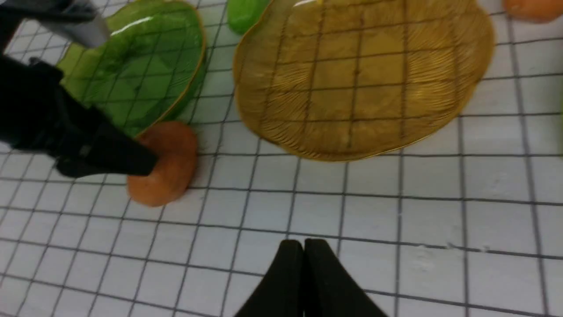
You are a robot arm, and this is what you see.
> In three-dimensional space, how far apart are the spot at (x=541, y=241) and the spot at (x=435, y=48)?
I'd say 20.7cm.
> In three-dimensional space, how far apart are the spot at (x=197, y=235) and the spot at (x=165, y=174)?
I'd say 6.8cm.
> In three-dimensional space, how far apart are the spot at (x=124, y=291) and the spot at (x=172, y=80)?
I'd say 26.1cm.
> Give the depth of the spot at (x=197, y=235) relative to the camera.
Estimated at 39.4cm.
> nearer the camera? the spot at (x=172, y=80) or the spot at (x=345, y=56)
The spot at (x=345, y=56) is nearer the lens.
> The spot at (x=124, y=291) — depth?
Estimated at 39.3cm.
